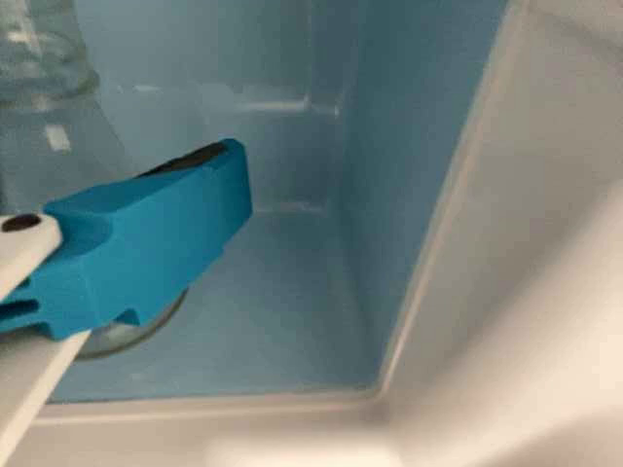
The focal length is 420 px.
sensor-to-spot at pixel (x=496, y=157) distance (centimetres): 9.9
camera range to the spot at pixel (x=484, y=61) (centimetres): 10.1
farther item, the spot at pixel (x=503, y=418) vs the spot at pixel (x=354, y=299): spot at pixel (x=354, y=299)
